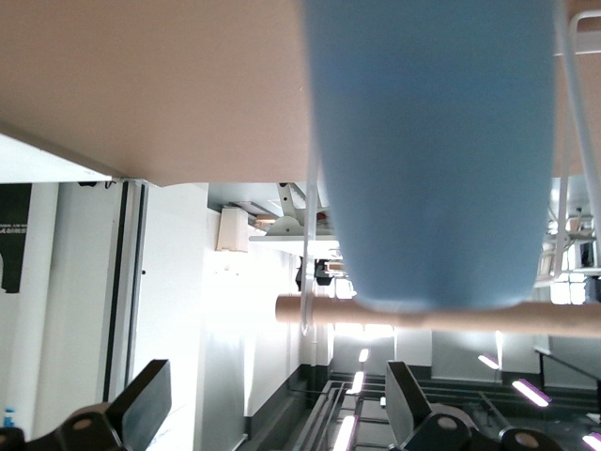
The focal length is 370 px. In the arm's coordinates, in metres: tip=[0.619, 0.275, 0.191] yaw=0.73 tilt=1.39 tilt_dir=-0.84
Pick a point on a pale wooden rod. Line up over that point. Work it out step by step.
Pale wooden rod: pixel (310, 308)
Where the gripper would land: (281, 314)
Gap right in the picture: about 0.013 m
Gap up in the picture: about 0.007 m
Picture right, in the arm's axes = (cos(yaw), sin(yaw)) = (cos(0.73), sin(0.73)) = (0.745, 0.667)
Picture up, in the arm's axes = (-sin(yaw), cos(yaw)) = (-0.667, 0.745)
Move = gap right * picture right + gap up * picture up = 0.013 * (0.745, 0.667) + 0.007 * (-0.667, 0.745) = (0.005, 0.014) m
Target = tip + move = (0.619, 0.275) + (0.005, 0.014) = (0.624, 0.289) m
Length of the move = sqrt(0.005^2 + 0.014^2) = 0.015 m
Already lined up (within 0.02 m)? 0.015 < 0.02, so yes
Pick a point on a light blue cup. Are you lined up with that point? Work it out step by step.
Light blue cup: pixel (432, 150)
Where the gripper would land: (281, 314)
Gap right in the picture: about 0.060 m
Gap up in the picture: about 0.030 m
Picture right, in the arm's axes = (cos(yaw), sin(yaw)) = (cos(0.73), sin(0.73)) = (0.745, 0.667)
Picture up, in the arm's axes = (-sin(yaw), cos(yaw)) = (-0.667, 0.745)
Move = gap right * picture right + gap up * picture up = 0.060 * (0.745, 0.667) + 0.030 * (-0.667, 0.745) = (0.025, 0.062) m
Target = tip + move = (0.619, 0.275) + (0.025, 0.062) = (0.644, 0.337) m
Length of the move = sqrt(0.025^2 + 0.062^2) = 0.067 m
Lined up (within 0.02 m)? 0.067 >= 0.02, so no
